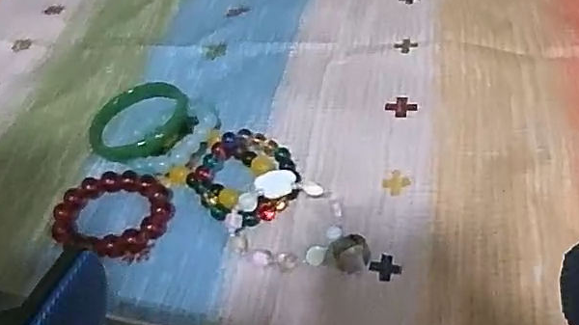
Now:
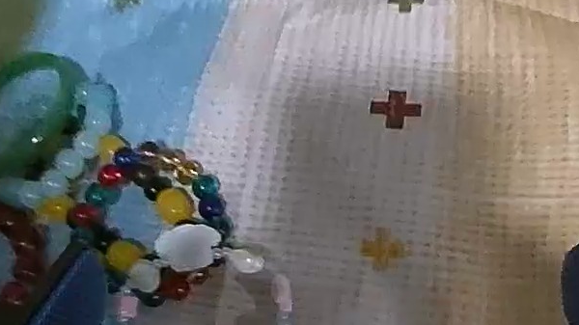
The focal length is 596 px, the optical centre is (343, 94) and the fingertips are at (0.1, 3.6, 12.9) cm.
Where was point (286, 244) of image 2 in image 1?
[336, 182]
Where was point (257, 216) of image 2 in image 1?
[317, 168]
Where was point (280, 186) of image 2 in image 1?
[331, 151]
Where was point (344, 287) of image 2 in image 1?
[373, 205]
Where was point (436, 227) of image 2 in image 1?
[430, 169]
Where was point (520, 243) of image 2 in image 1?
[484, 177]
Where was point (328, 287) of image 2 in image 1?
[363, 205]
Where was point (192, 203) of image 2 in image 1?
[274, 164]
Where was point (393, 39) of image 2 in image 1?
[399, 67]
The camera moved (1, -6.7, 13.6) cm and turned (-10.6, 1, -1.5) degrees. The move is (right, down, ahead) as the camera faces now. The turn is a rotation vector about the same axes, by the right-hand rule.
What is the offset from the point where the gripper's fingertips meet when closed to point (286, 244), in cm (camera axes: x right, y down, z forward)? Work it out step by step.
Match in image 1: (336, 182)
Lens distortion: small
With the camera's turn undone = (336, 182) rotated by (10.6, -1, 1.5) degrees = (325, 71)
Disparity in y = 71 − 244 = -173 px
Pixels from centre = 71 − 94 = -23 px
Depth = (focal length × move down − pixels from centre × move ahead) / disparity = (596 × (-6.7) − (-23) × 13.6) / (-173) = (-3993.2 − (-312.8)) / (-173) = -3680.4 / (-173) = 21.3 cm
Right of the camera ≈ -2.1 cm
Down from the camera ≈ 5.5 cm
Offset = (right, down, depth) − fingertips = (-2.1, 5.5, 21.3) − (0.1, 3.6, 12.9) = (-2.2, 1.9, 8.4) cm
Between the fingers? no
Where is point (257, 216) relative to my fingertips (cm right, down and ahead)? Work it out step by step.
Match in image 1: (317, 168)
Lens distortion: small
With the camera's turn undone = (317, 168) rotated by (10.6, -1, 1.5) degrees = (306, 57)
Disparity in y = 57 − 216 = -159 px
Pixels from centre = 57 − 94 = -37 px
Depth = (focal length × move down − pixels from centre × move ahead) / disparity = (596 × (-6.7) − (-37) × 13.6) / (-159) = (-3993.2 − (-503.2)) / (-159) = -3490 / (-159) = 21.9 cm
Right of the camera ≈ -3.3 cm
Down from the camera ≈ 4.6 cm
Offset = (right, down, depth) − fingertips = (-3.3, 4.6, 21.9) − (0.1, 3.6, 12.9) = (-3.4, 1.0, 9.0) cm
Between the fingers? no
